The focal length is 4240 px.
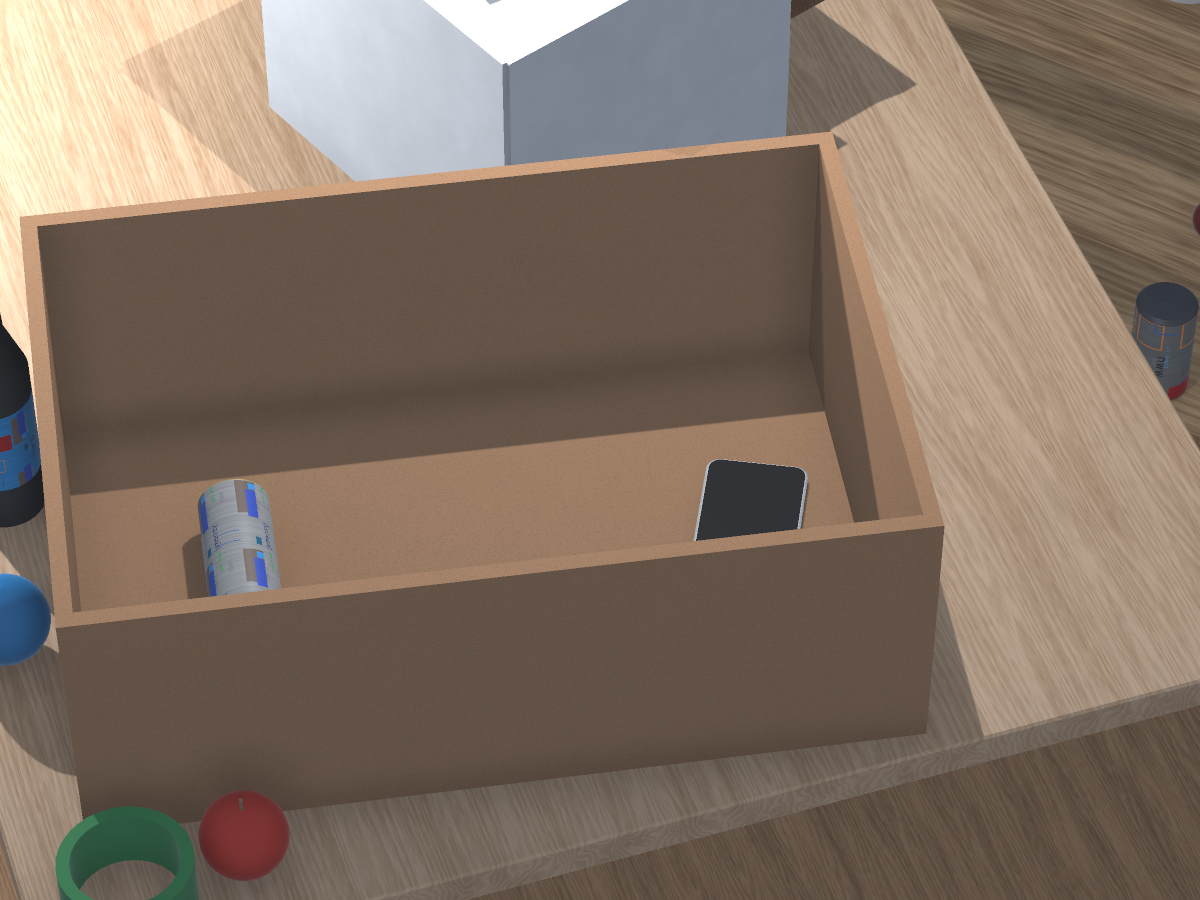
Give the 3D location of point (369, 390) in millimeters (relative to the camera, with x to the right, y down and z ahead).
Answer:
(-176, -46, 3247)

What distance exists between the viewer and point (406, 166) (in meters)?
3.340

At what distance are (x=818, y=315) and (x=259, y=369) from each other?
1.397 feet

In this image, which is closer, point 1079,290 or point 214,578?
point 214,578

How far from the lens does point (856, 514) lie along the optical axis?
315.1cm

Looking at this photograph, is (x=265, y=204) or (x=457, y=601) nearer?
(x=457, y=601)

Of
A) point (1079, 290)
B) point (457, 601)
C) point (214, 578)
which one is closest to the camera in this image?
point (457, 601)

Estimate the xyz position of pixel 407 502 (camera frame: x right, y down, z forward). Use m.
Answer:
(-0.144, 0.039, 3.180)

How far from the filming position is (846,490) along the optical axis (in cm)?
318.4

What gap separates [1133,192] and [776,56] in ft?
3.817

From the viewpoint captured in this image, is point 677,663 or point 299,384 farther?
point 299,384

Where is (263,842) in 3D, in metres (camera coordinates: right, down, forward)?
(-0.230, 0.268, 2.902)

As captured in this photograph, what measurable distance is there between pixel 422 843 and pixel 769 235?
554 mm

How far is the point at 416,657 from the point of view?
113.55 inches

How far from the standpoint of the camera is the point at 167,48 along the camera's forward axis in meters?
3.538

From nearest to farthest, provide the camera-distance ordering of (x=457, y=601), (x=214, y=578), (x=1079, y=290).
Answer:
(x=457, y=601), (x=214, y=578), (x=1079, y=290)

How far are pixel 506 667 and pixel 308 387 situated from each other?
41.4cm

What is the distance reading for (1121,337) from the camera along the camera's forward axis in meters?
3.304

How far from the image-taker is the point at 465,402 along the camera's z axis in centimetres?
325.2

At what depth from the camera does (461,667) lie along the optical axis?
2.899 metres

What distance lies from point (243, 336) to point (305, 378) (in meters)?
0.068

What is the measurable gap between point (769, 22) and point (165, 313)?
0.538m

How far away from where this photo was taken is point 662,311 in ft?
10.609
